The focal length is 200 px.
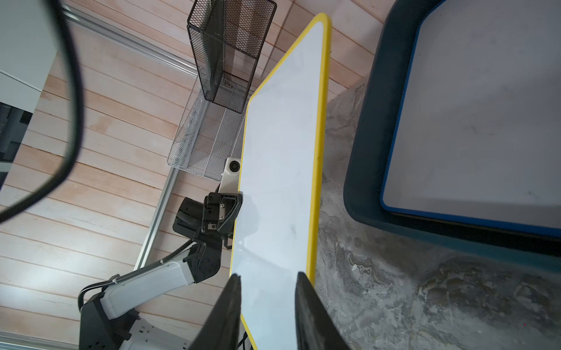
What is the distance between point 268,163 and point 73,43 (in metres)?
0.919

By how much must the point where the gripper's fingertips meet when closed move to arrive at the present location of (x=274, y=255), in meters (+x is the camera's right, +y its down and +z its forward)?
(0.004, 0.021, 0.085)

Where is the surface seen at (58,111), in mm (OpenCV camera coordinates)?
(-729, -198, 675)

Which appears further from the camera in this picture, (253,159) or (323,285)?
(323,285)

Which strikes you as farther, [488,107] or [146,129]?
[146,129]

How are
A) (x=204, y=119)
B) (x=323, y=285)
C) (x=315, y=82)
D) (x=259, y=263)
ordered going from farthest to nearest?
(x=204, y=119)
(x=323, y=285)
(x=259, y=263)
(x=315, y=82)

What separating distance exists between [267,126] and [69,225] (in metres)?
0.858

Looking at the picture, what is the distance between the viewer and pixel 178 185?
757mm

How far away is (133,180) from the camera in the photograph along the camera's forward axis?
72.5 centimetres

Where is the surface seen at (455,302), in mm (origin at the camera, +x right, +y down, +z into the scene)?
(182, 117, 190)

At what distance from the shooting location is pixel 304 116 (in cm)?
15.9

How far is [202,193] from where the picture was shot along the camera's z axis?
30.47 inches

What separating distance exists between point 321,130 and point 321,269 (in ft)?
1.162

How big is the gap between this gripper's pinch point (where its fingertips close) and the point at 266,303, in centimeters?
11.1

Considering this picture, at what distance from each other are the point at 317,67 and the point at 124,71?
845 mm

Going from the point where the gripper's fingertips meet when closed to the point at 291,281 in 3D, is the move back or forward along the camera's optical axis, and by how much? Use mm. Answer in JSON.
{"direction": "forward", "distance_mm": 54}

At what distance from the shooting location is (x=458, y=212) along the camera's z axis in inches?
7.40

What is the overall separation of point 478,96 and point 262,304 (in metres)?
0.296

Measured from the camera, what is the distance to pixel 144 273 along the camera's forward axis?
0.396 meters

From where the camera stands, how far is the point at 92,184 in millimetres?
699

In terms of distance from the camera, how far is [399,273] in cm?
25.0

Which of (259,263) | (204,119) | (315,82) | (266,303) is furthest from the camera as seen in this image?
(204,119)

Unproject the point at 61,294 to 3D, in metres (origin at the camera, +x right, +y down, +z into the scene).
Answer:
(-0.725, 0.399, 0.682)

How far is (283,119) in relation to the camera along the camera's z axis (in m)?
0.199

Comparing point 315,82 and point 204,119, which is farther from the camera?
point 204,119

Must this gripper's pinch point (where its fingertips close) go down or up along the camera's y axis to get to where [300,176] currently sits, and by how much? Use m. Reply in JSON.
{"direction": "up", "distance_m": 0.048}

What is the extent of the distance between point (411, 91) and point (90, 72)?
961 millimetres
